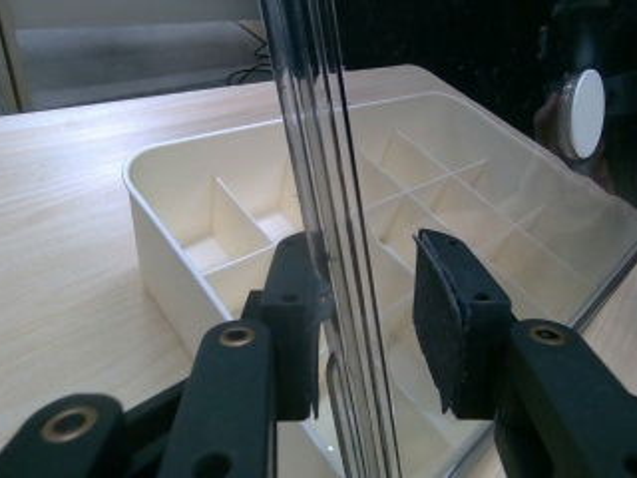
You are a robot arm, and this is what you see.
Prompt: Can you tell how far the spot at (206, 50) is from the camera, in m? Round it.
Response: Approximately 1.97 meters

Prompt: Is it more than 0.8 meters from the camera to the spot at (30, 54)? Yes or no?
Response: Yes

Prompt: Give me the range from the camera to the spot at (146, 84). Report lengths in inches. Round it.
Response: Approximately 65 inches

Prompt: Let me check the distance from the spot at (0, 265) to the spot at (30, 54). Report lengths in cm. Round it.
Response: Approximately 173 centimeters

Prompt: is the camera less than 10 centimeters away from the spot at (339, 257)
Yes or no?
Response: Yes

